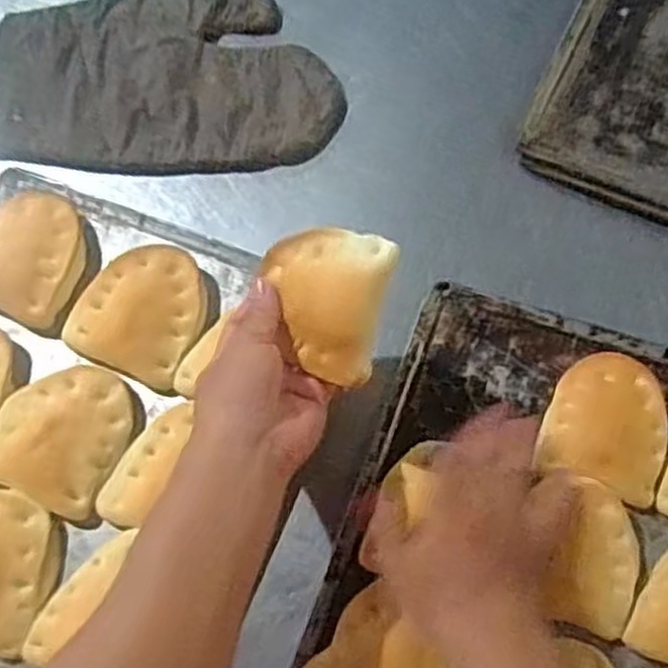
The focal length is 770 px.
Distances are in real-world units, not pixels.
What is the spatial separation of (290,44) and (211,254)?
0.21m

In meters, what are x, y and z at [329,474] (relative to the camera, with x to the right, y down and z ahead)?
(-0.001, 0.104, 0.559)

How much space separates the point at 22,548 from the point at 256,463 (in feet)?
0.71

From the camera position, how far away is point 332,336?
0.48 m

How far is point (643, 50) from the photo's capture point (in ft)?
2.21

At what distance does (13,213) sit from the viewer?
2.091ft

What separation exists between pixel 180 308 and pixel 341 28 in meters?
0.31

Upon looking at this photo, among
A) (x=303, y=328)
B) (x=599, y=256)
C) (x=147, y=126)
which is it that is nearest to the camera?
(x=303, y=328)

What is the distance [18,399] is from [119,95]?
0.904ft

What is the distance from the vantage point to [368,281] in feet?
1.51

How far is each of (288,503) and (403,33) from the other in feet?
1.42

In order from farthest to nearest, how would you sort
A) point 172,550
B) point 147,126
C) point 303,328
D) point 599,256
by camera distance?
point 147,126, point 599,256, point 303,328, point 172,550

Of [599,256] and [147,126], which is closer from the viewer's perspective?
[599,256]

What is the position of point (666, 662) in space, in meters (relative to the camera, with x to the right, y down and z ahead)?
(0.219, 0.217, 0.473)

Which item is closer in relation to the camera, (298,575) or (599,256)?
(298,575)

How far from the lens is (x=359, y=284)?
0.46 metres

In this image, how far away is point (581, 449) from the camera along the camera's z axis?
531 mm

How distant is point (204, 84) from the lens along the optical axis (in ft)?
2.27

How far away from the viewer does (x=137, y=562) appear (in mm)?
409

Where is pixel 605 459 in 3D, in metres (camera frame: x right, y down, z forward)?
(0.196, 0.091, 0.528)

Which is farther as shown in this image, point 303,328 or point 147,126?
point 147,126

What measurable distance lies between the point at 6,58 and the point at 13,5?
0.05 m

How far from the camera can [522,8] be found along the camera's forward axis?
70.2 cm
